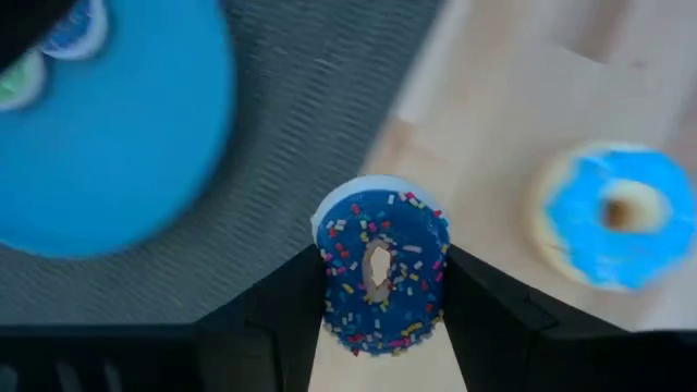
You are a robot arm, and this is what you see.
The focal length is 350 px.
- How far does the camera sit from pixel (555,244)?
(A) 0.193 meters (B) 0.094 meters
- A
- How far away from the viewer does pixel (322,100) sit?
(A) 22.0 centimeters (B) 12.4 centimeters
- A
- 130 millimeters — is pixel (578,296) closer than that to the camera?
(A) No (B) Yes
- A
